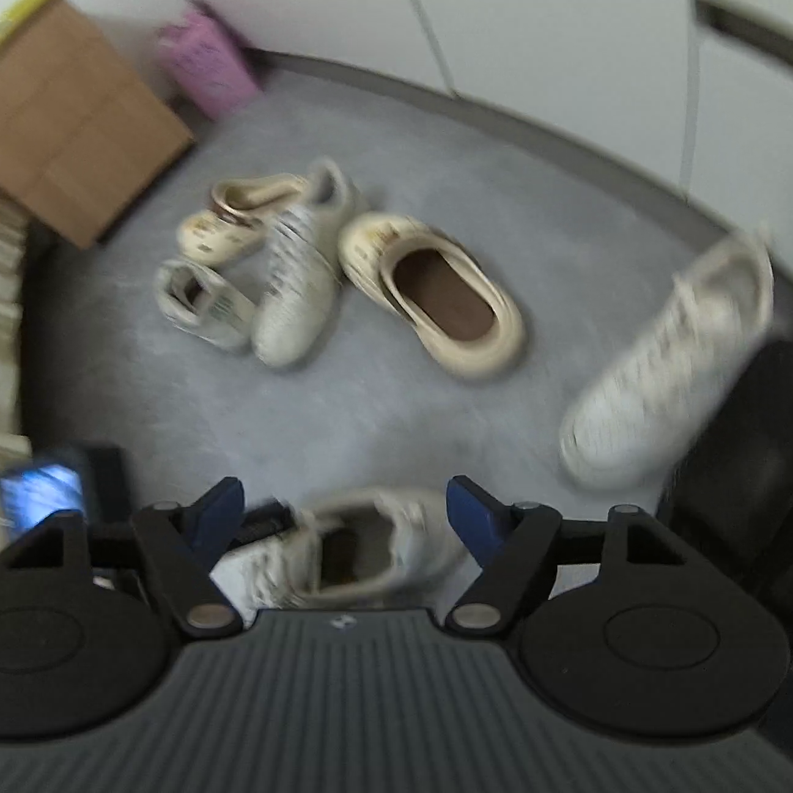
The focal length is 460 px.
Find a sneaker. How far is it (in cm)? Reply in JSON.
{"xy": [196, 300], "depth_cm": 64.1}
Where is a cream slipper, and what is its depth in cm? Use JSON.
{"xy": [216, 236], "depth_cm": 72.7}
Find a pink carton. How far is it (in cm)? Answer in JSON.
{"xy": [196, 52], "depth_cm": 87.4}
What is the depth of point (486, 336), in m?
0.482
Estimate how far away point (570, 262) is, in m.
0.532
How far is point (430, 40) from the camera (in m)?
0.492
